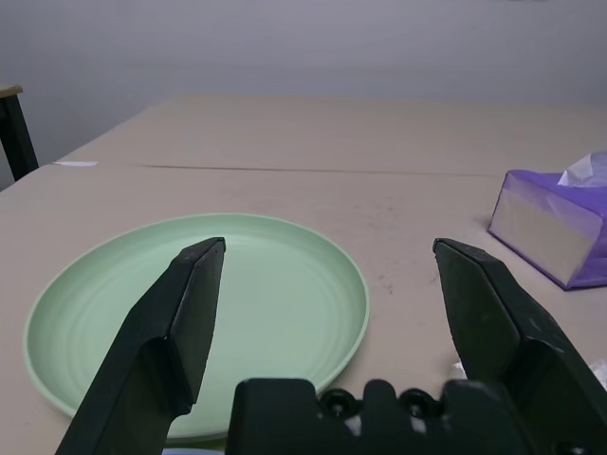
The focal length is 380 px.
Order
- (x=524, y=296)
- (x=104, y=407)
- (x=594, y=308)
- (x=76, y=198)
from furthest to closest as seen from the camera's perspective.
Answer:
(x=76, y=198)
(x=594, y=308)
(x=524, y=296)
(x=104, y=407)

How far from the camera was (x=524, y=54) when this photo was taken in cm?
108.8

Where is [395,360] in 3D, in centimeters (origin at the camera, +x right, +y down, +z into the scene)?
(5.2, 7.7, 21.2)

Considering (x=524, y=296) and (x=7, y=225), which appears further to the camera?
(x=7, y=225)

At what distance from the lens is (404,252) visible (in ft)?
1.05

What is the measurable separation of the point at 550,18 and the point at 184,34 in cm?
107.5

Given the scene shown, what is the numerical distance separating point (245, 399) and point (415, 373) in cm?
17.0

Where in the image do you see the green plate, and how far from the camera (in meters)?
[275,283], 0.262 meters

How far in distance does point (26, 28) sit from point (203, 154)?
3.856ft

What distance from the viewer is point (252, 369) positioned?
0.20m

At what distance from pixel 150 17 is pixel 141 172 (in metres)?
0.96

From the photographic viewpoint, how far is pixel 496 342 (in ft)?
0.28

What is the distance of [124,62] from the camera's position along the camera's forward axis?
1.25 meters

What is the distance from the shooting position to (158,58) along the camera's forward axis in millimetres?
1225

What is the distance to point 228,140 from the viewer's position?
0.62 metres

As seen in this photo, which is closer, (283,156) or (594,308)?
(594,308)

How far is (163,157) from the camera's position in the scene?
1.723ft

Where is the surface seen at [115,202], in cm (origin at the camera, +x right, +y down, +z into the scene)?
(-19.6, -2.5, 38.7)
